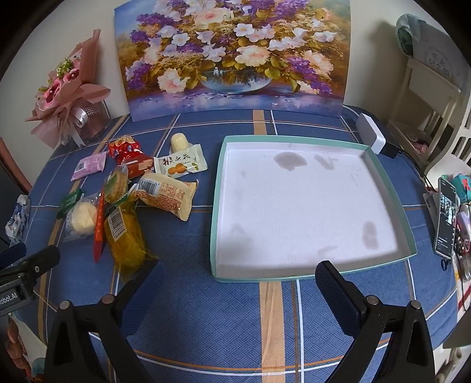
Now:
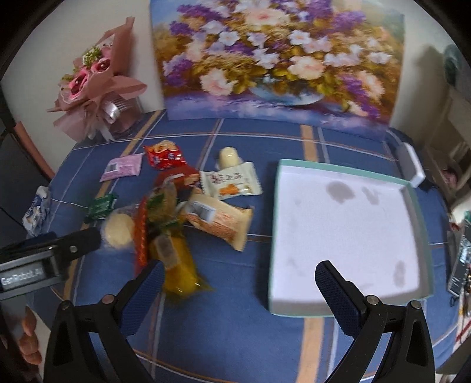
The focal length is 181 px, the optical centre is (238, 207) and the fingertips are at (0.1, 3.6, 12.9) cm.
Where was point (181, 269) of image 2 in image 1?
[127, 238]
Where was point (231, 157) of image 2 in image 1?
[180, 141]
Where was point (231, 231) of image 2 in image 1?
[175, 201]
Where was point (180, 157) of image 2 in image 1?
[137, 149]
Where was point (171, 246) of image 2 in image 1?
[120, 218]
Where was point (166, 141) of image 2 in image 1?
[125, 136]
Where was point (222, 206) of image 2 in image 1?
[167, 180]
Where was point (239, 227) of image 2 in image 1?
[182, 198]
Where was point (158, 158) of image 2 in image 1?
[118, 150]
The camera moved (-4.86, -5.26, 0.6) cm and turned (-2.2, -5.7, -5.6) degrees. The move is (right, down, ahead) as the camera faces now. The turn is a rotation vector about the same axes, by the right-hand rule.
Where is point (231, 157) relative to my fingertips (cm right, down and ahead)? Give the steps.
Same point in image 1: (180, 141)
Lens distortion: too large to triangulate
Estimated depth ≈ 29.0 cm
Right of the camera ≈ -1.0 cm
Down from the camera ≈ -8.2 cm
From the fingertips = (right, down, depth) - fingertips = (-1.0, -8.2, 29.0) - (0.1, 3.6, 12.9) = (-1.1, -11.8, 16.1) cm
Between the fingers? no
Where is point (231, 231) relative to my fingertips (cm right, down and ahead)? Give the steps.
Same point in image 1: (175, 201)
Lens distortion: small
Corrected for the turn = (175, 201) rotated by (2.2, 5.7, 5.6) degrees = (196, 189)
Parallax in y = 189 - 231 = -42 px
Pixels from centre = 189 - 207 = -18 px
Depth = (focal length × move down - pixels from centre × move ahead) / parallax = (181 × (-5.26) - (-18) × 0.6) / (-42) = (-952.06 - (-10.8)) / (-42) = -941.26 / (-42) = 22.4 cm
Right of the camera = (x - centre x) × depth / focal length = (231 - 238) × 22.4 / 181 = -0.9 cm
Down from the camera = (y - centre y) × depth / focal length = (231 - 207) × 22.4 / 181 = 3.0 cm
From the fingertips = (right, down, depth) - fingertips = (-0.9, 3.0, 22.4) - (0.1, 3.6, 12.9) = (-1.0, -0.6, 9.5) cm
Between the fingers? no
